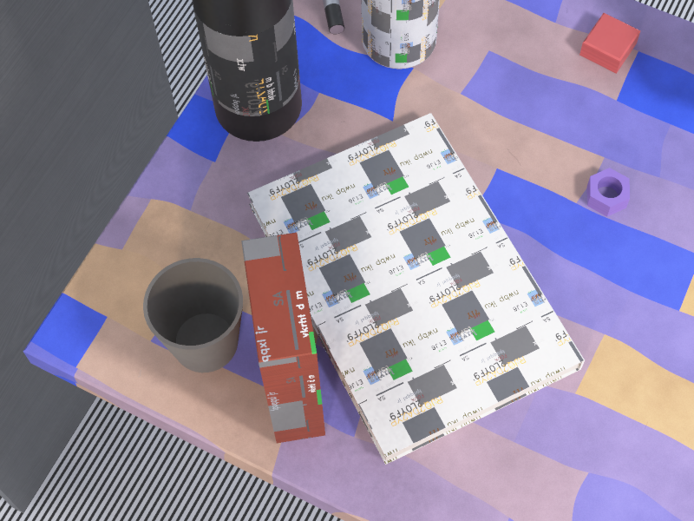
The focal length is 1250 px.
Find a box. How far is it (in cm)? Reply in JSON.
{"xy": [284, 336], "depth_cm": 80.6}
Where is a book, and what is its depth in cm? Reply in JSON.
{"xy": [415, 287], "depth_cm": 98.4}
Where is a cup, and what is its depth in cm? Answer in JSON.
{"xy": [195, 313], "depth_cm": 99.2}
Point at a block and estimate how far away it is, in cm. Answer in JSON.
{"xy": [610, 42], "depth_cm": 108.1}
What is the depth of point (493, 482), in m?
0.935
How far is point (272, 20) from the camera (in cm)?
93.2
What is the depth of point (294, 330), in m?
0.808
